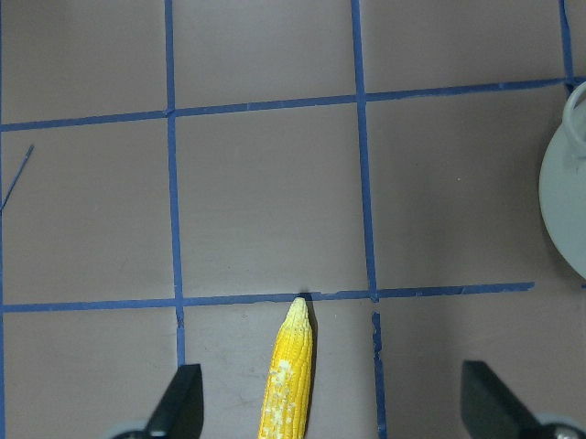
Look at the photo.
(1) Is the corn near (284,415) higher or lower than the gripper's aim point in the wrist camera, and by what distance? A rough figure will do.
Solution: Approximately 19 centimetres down.
(2) Is the corn to your left, gripper-wise? (yes/no)
Solution: Yes.
(3) The corn: still ahead of the fingertips after they advance 20 centimetres in the direction they face? (yes/no)
Solution: Yes.
